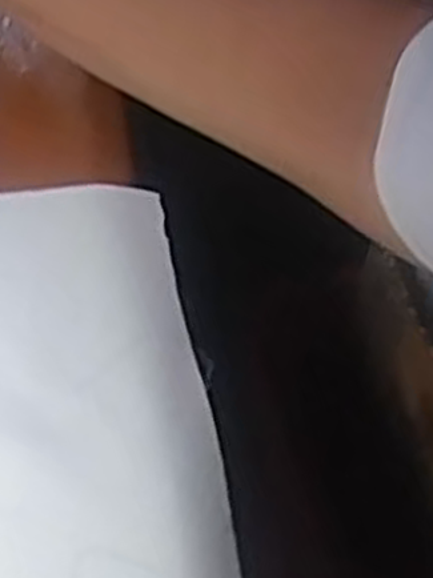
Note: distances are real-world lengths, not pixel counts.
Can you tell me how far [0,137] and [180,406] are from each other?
0.195 meters

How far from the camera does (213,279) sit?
784mm

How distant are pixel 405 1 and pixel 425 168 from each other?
8.6 cm

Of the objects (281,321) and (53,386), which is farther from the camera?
(281,321)

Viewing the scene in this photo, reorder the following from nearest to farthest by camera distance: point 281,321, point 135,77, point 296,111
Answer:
point 296,111 < point 135,77 < point 281,321

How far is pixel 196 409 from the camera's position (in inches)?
17.21

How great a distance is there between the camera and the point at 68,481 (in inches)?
16.07

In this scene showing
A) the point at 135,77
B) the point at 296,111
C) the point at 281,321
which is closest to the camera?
the point at 296,111

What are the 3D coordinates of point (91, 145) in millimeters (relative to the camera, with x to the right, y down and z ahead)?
(-64, -74, 508)

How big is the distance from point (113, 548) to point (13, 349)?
0.102m

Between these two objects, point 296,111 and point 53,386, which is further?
point 53,386

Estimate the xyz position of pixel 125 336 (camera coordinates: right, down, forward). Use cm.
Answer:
(-4.1, 2.1, 44.8)

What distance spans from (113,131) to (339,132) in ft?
0.513

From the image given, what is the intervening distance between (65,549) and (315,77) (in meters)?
0.208

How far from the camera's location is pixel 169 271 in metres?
0.478

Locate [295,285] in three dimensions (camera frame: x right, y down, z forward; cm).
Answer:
(6.0, -0.3, 78.1)

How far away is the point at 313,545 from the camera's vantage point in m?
0.779

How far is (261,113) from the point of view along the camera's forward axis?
0.398 meters

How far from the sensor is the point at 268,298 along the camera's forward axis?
2.569 ft

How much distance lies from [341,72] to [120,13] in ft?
0.322

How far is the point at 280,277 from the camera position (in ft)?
2.563

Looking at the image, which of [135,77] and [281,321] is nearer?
[135,77]

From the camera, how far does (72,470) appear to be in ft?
1.347
